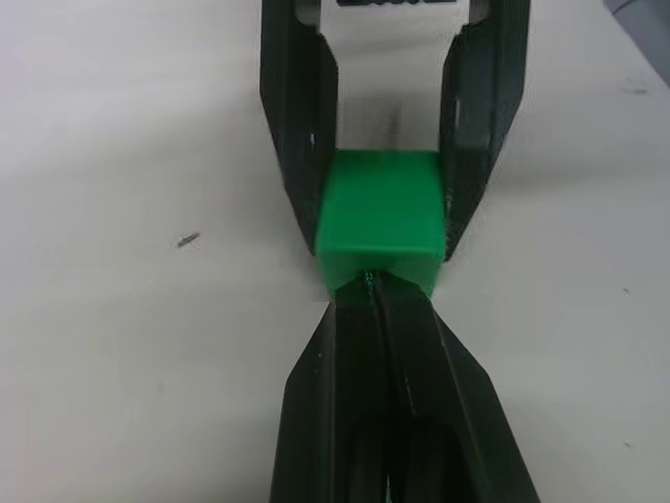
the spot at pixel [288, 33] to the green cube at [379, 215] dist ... 0.046 metres
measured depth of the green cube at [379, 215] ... 0.092 metres
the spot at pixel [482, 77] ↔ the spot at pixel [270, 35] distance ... 0.048 metres
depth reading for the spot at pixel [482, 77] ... 0.086 metres
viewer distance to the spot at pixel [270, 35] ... 0.094 metres
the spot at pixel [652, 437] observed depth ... 0.089 metres
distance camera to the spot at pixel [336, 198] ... 0.096 metres
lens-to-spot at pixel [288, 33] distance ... 0.093 metres
